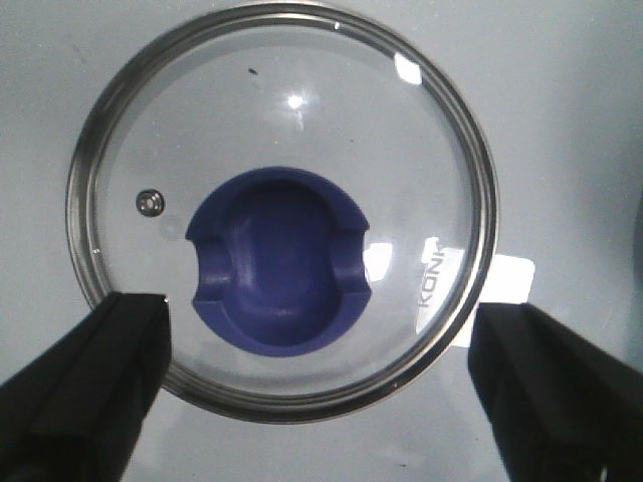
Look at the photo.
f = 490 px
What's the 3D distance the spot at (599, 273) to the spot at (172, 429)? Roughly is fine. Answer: About 20 centimeters
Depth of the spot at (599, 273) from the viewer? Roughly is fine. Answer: About 22 centimeters
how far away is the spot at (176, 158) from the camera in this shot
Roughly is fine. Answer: About 20 centimeters
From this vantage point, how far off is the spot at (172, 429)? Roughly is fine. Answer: About 22 centimeters
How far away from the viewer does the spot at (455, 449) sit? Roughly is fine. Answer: About 23 centimeters
